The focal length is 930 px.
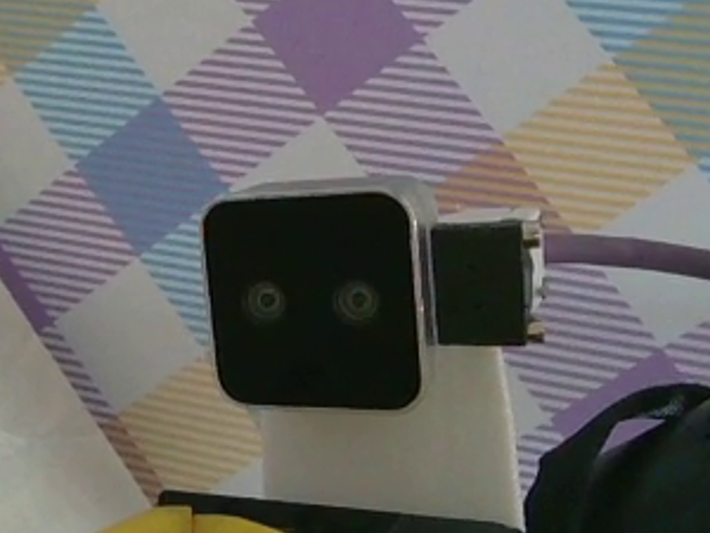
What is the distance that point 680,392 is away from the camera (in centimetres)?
26.4

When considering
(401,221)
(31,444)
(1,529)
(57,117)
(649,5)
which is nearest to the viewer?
(401,221)

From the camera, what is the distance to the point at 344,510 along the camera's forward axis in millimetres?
170

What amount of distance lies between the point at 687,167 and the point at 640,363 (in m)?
0.135

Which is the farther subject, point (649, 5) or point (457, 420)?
point (649, 5)

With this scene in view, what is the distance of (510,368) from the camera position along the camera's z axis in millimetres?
681

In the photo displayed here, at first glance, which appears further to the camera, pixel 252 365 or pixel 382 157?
pixel 382 157

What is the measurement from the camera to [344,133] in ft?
2.220

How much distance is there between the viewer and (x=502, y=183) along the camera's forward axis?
2.200ft

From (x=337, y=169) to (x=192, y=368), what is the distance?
18.6 cm

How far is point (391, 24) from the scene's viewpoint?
26.24 inches

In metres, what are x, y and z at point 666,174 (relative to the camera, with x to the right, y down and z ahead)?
(0.203, -0.063, 0.660)

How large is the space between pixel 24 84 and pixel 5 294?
176mm

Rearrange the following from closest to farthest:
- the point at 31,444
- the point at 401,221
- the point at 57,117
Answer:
1. the point at 401,221
2. the point at 31,444
3. the point at 57,117

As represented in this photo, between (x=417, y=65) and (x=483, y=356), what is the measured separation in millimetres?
520

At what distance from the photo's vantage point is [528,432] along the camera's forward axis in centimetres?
68.5

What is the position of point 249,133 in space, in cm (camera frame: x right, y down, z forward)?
(-7.8, -9.8, 68.3)

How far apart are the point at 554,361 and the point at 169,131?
32.1cm

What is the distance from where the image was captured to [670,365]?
672 millimetres

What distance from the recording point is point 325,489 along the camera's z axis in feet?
0.586

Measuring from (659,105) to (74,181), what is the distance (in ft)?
1.382

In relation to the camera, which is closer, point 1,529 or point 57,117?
point 1,529

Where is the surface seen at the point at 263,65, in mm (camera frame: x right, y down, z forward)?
(-67, -148, 678)
